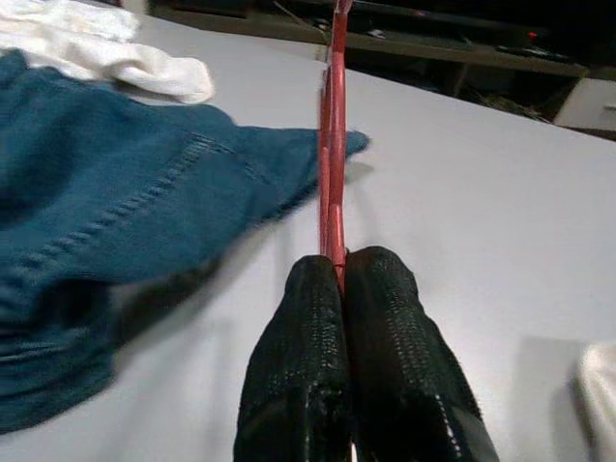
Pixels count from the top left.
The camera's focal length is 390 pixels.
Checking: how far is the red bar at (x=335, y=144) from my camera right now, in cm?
11 cm or so.
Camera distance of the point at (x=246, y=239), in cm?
Around 27 cm.
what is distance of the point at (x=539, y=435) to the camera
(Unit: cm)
It's roughly 18 cm from the lens.
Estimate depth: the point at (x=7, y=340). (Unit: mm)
That's 149 mm.
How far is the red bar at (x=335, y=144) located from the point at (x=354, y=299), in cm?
My estimate is 5 cm.
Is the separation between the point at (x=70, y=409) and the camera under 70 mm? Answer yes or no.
No
